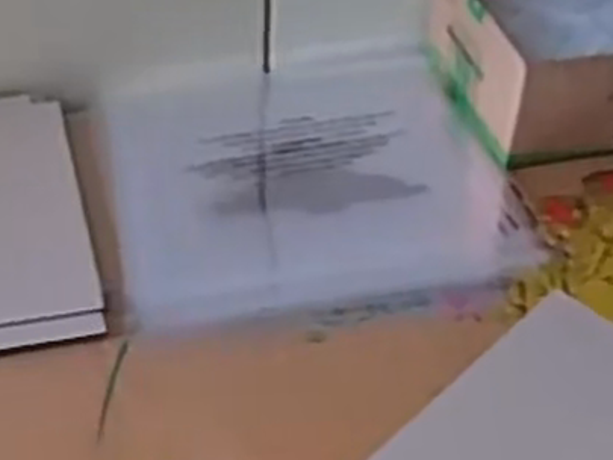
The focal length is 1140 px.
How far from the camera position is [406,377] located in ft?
1.76

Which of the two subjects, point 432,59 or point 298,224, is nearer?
point 298,224

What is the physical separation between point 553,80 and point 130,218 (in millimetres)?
236

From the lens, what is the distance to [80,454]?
497 millimetres

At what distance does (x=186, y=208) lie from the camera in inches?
24.06

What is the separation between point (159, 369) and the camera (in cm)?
53.2

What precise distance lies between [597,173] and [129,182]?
0.869 feet

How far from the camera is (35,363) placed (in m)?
0.53

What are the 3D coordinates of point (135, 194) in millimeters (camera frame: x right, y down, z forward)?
(-90, -18, 613)

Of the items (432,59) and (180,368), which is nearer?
(180,368)

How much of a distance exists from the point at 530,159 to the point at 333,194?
0.11 m

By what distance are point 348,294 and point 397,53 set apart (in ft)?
0.75

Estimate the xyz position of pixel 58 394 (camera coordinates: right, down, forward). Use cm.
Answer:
(-11.3, 7.5, 52.1)

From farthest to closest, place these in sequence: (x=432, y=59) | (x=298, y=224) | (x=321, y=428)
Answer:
(x=432, y=59) → (x=298, y=224) → (x=321, y=428)

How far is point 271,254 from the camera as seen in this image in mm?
591

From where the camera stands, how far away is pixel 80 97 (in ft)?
2.26

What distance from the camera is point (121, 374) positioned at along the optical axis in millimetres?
530

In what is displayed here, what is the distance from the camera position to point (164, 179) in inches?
24.65

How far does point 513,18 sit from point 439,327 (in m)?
0.22

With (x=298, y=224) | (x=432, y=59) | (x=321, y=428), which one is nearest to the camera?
(x=321, y=428)

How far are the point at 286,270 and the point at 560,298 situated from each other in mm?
139

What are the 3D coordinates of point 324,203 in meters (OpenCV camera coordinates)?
(0.010, -0.014, 0.625)
